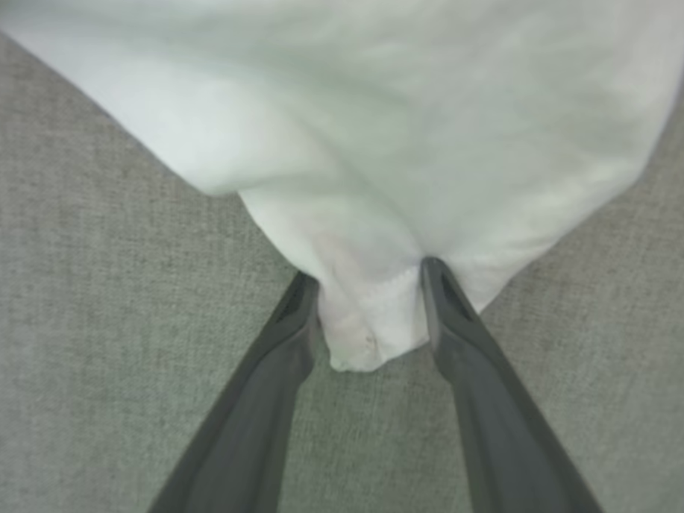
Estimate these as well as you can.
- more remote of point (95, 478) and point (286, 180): point (95, 478)
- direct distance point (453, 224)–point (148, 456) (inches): 4
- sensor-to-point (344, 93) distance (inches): 3
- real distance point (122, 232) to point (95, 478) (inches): 3
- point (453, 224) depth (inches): 4
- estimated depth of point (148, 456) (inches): 4
